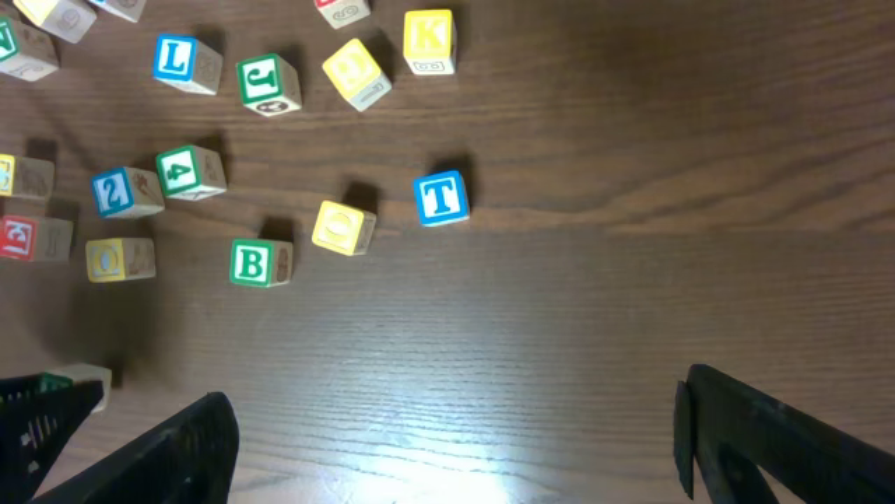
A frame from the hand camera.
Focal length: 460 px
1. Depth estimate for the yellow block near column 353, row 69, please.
29.3 cm
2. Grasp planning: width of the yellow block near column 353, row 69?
3.1 cm
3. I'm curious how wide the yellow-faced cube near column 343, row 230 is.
3.8 cm
